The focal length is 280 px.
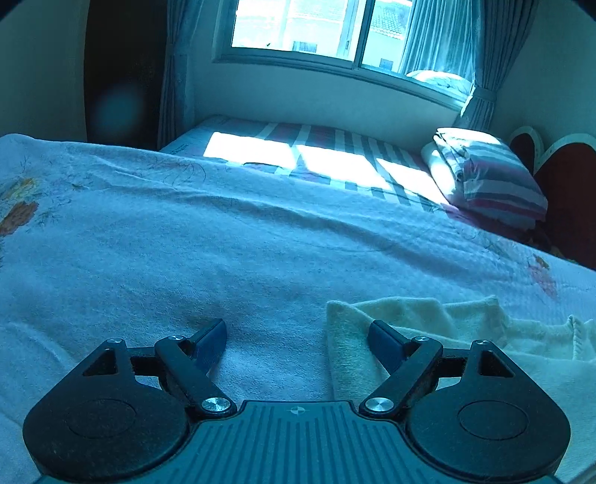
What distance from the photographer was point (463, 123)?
1.381 meters

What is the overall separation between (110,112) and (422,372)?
2.426 metres

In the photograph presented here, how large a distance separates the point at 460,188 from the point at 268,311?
118.2 centimetres

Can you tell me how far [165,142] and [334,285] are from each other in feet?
5.974

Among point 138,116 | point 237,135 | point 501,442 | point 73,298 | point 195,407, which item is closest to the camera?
point 501,442

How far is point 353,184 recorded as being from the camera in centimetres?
100.9

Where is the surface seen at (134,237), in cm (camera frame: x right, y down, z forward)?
(-13.0, -1.6, 19.4)

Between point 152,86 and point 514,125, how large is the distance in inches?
97.41

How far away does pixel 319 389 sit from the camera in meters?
0.131

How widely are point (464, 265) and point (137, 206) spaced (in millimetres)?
313

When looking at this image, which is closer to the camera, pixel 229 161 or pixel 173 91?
pixel 229 161

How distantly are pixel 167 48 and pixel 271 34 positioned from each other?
0.676 m

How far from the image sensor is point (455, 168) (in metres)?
1.067

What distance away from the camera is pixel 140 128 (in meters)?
1.638

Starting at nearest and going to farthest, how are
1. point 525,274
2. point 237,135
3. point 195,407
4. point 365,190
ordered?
1. point 195,407
2. point 525,274
3. point 365,190
4. point 237,135

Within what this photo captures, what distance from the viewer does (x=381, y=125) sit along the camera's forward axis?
156.0 centimetres

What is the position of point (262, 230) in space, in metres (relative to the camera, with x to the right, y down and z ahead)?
(-0.029, -0.021, 0.223)

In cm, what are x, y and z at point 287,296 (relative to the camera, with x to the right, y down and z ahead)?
(-0.7, 2.5, 17.7)

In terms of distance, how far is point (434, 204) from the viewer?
1.026 meters

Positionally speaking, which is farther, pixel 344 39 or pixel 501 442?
pixel 344 39

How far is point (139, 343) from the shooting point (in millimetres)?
132

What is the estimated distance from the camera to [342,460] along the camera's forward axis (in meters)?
0.045

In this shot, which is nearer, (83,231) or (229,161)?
(83,231)
